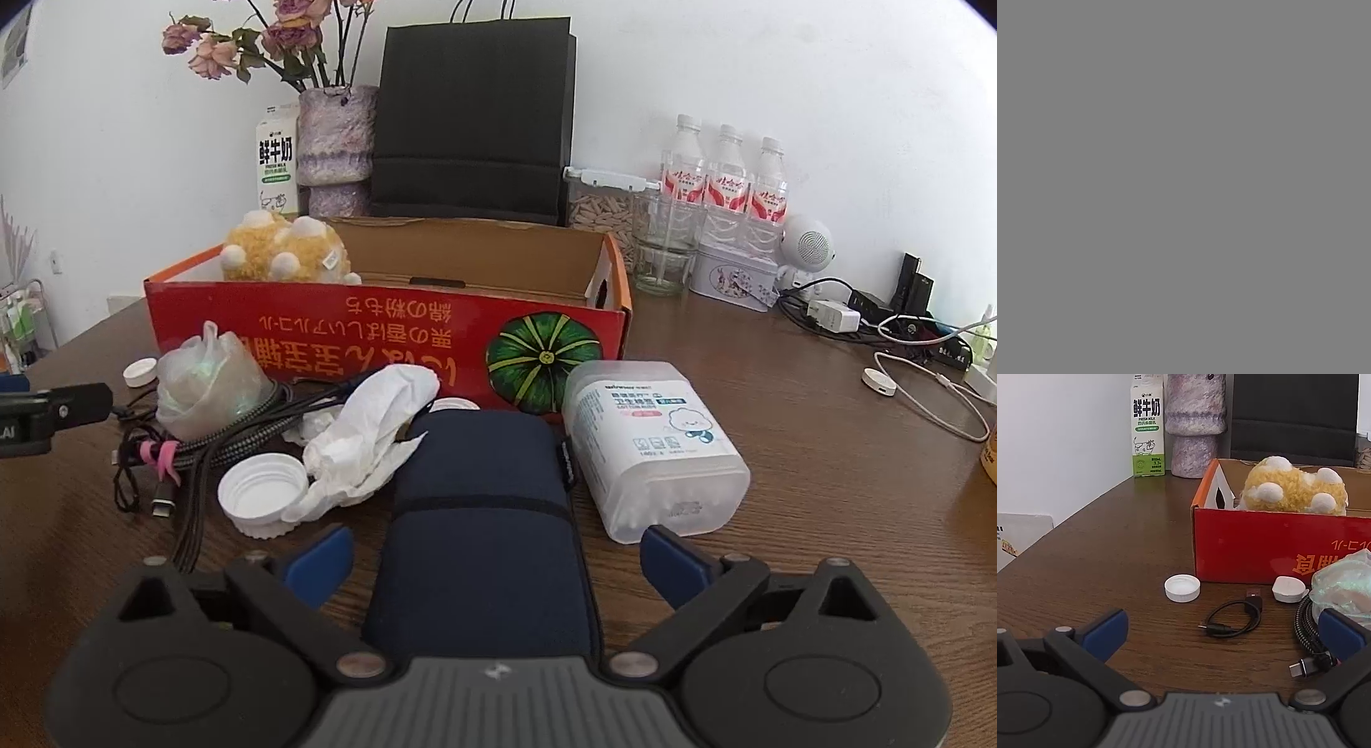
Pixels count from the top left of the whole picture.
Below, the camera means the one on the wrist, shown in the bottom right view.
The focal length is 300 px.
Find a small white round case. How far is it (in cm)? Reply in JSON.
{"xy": [1288, 588], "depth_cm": 24.1}
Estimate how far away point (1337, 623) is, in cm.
11.6
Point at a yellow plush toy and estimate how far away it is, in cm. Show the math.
Location: (1296, 487)
Endpoints: (1244, 482), (1345, 488)
Apparent size = sqrt((1345 - 1244)^2 + (488 - 482)^2) = 101 px
Actual size ≈ 9.8 cm
Depth = focal length * actual size / apparent size = 300 * 9.8 / 101 = 29.1 cm
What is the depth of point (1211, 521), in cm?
23.8
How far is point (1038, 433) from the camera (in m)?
0.725
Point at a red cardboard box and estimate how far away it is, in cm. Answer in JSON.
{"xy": [1265, 545], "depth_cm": 24.5}
